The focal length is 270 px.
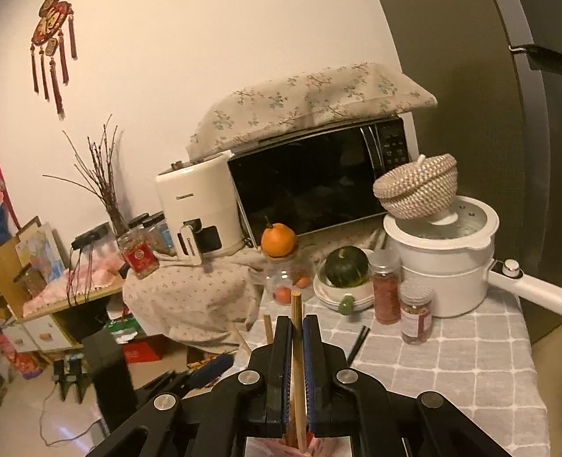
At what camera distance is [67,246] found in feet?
3.40

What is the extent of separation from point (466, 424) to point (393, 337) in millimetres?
472

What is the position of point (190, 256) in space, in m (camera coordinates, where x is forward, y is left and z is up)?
(0.725, 0.251, -0.074)

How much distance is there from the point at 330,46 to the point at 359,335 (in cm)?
91.5

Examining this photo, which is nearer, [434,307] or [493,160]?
[434,307]

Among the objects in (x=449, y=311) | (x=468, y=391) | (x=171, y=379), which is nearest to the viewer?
(x=171, y=379)

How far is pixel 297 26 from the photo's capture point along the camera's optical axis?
77.7cm

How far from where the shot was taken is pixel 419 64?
2.231 ft

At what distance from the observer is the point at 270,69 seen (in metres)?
0.84

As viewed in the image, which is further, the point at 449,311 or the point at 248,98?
the point at 248,98

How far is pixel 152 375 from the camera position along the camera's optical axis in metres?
0.94

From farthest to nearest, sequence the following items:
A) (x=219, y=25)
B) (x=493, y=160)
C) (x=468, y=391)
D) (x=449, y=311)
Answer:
(x=219, y=25) → (x=493, y=160) → (x=449, y=311) → (x=468, y=391)

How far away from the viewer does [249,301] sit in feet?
2.53

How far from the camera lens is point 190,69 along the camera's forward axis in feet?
2.71

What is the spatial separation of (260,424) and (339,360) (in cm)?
3.6

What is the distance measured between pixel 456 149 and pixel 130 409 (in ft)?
2.88

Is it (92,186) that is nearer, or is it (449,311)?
(449,311)

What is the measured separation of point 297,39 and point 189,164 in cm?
57.6

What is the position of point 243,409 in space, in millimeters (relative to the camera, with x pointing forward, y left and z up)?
(64, 11, -50)

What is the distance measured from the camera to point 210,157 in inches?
29.94

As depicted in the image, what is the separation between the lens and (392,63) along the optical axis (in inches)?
31.99

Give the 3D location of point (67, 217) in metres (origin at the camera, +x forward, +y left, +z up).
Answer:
(0.991, 0.999, 0.080)

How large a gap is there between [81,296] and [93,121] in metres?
0.70
